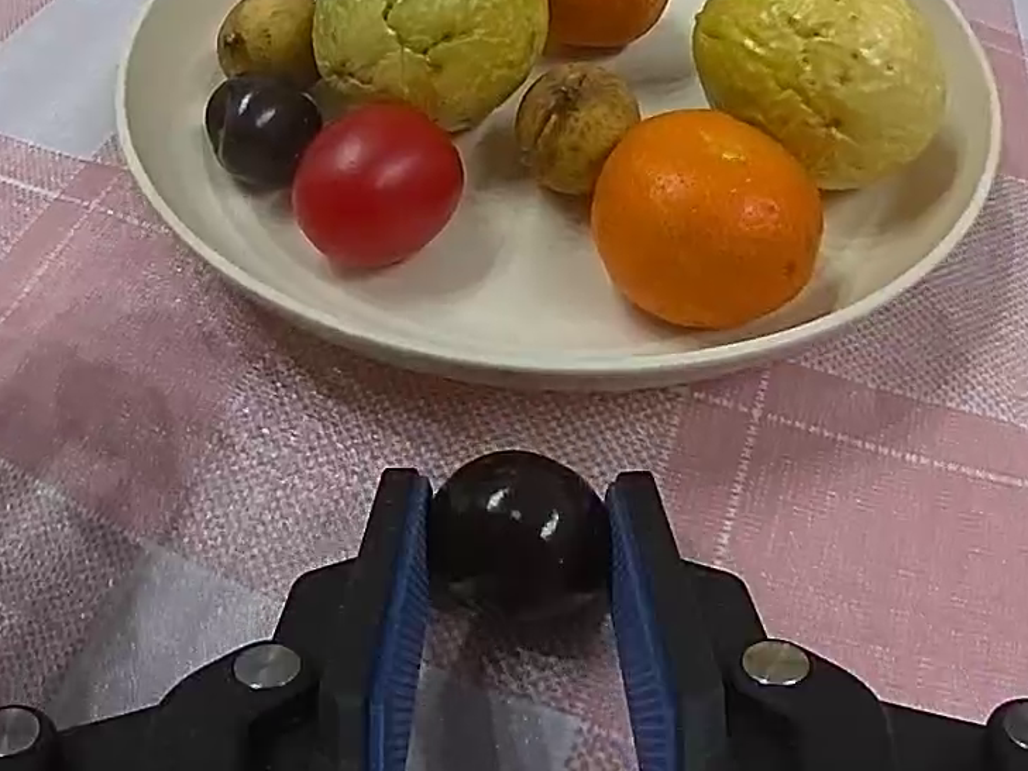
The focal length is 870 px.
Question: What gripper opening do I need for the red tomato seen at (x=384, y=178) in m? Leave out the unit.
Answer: 0.030

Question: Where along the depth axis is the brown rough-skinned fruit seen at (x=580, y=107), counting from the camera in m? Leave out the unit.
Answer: 0.158

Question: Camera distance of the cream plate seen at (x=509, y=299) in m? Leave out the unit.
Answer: 0.158

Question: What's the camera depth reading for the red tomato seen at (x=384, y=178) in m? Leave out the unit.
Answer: 0.147

